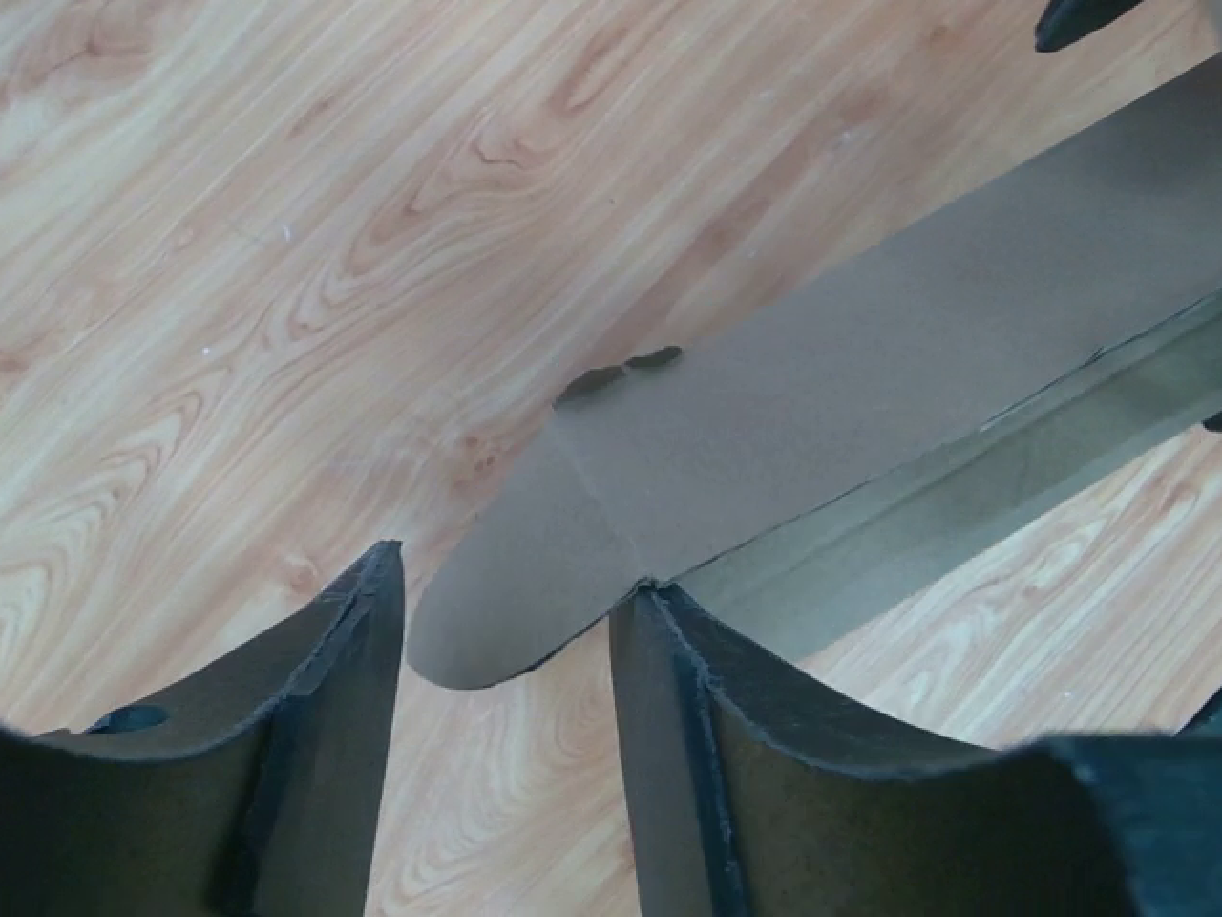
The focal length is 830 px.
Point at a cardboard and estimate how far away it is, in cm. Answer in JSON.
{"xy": [787, 472], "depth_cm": 14.2}
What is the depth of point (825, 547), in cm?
15.5
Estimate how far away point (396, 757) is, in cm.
33.7
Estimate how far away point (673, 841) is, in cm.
8.8
